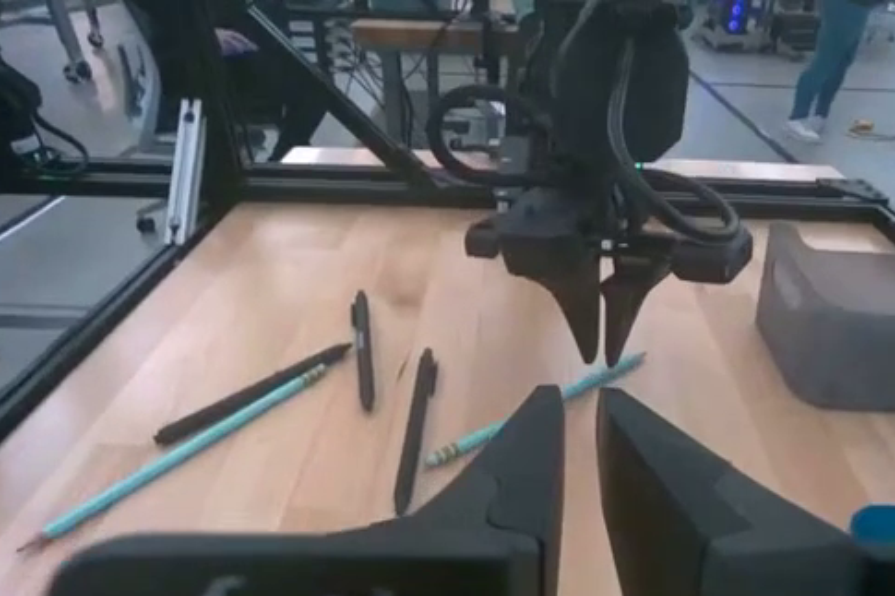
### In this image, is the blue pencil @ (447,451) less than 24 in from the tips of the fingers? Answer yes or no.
yes

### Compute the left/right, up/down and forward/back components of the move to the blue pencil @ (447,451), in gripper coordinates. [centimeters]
5.4 left, 13.9 down, 21.5 forward

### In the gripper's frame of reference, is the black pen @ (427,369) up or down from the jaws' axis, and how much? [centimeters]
12.1 down

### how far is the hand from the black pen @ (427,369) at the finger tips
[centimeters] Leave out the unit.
32.5

